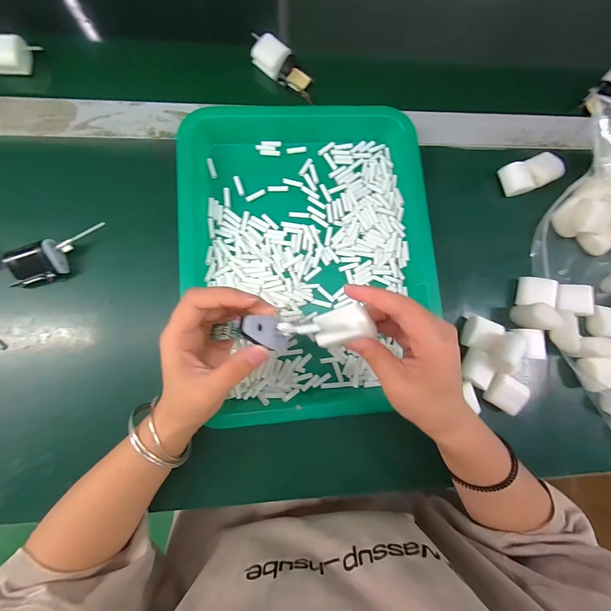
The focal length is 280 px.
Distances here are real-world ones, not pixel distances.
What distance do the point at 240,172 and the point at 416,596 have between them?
15.73 inches

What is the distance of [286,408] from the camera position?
26.7cm

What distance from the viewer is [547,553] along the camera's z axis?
21.6 cm

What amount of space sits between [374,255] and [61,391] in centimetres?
35.6

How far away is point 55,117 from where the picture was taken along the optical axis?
31.9cm

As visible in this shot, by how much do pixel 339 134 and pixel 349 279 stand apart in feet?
0.57

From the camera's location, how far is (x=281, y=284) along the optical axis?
30.2 cm

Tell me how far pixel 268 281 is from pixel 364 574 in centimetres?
25.8

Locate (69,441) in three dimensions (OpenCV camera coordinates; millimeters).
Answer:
(-234, 135, 278)

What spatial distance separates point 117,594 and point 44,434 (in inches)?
6.21

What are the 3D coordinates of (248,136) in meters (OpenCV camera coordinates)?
(-0.066, -0.196, 0.325)

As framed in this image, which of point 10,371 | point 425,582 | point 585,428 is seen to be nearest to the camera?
point 425,582

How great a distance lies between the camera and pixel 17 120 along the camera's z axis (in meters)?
0.31

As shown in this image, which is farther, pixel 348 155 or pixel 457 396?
pixel 348 155

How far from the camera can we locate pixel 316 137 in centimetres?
33.3

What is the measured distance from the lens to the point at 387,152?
0.34 meters

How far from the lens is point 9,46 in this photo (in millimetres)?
316

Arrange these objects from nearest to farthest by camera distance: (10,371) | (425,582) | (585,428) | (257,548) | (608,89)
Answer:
(425,582) → (257,548) → (10,371) → (585,428) → (608,89)

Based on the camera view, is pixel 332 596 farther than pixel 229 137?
No

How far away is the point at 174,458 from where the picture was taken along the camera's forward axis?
224mm

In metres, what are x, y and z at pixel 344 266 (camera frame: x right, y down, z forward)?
(0.044, -0.044, 0.316)

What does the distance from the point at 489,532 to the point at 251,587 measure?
20.3cm

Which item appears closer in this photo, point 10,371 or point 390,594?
point 390,594
